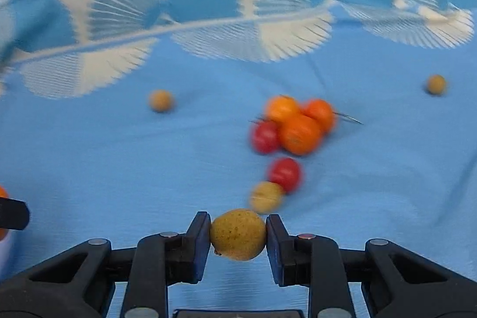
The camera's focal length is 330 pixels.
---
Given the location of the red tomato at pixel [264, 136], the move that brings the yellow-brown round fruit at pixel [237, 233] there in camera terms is 2.4 centimeters to the right, 4.4 centimeters up and 18.3 centimeters forward.
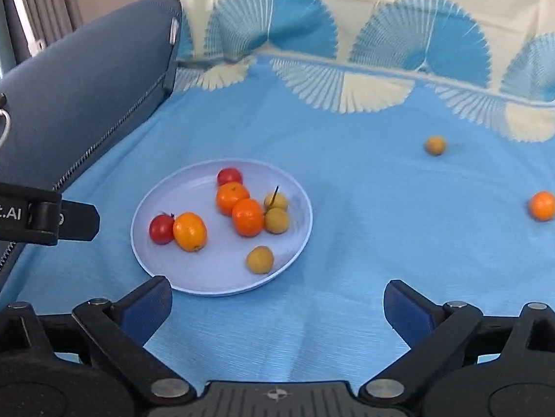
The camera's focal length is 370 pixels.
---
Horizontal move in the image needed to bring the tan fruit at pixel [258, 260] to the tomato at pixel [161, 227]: left.
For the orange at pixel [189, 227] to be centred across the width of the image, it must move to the right.
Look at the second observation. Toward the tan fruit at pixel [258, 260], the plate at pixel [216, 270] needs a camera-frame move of 4.3 centimeters to the right, 1.3 centimeters up and 0.9 centimeters back.
